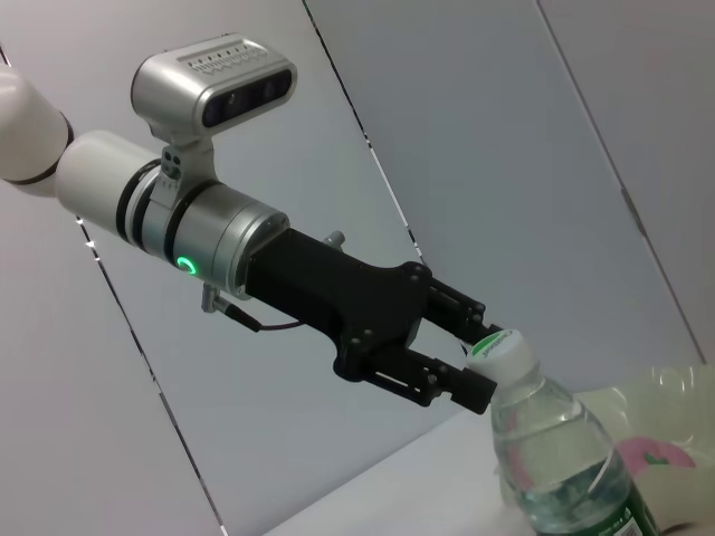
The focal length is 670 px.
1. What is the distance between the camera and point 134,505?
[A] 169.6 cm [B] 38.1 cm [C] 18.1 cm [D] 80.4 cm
[D]
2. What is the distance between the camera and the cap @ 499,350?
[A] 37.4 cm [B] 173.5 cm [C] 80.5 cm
[A]
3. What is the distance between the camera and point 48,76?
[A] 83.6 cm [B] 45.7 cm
[A]
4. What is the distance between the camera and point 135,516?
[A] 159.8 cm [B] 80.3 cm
[B]
